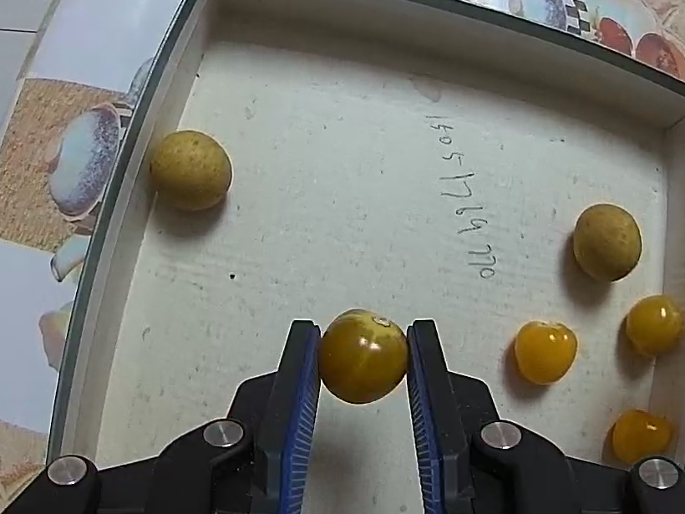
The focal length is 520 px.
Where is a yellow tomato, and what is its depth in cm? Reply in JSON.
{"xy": [361, 354], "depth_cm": 10.9}
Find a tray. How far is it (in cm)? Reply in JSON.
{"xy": [333, 86], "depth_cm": 19.0}
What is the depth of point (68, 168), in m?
0.169
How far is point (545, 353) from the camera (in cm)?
15.7
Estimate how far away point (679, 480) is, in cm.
6.1
